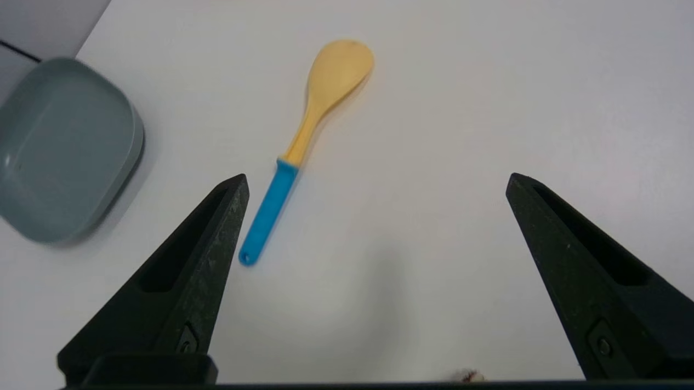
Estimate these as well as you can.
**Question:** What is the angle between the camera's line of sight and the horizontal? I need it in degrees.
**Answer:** 74

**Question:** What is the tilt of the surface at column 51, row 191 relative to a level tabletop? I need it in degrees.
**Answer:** 4

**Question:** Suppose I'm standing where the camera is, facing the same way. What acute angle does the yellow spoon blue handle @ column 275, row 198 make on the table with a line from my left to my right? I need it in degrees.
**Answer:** 64

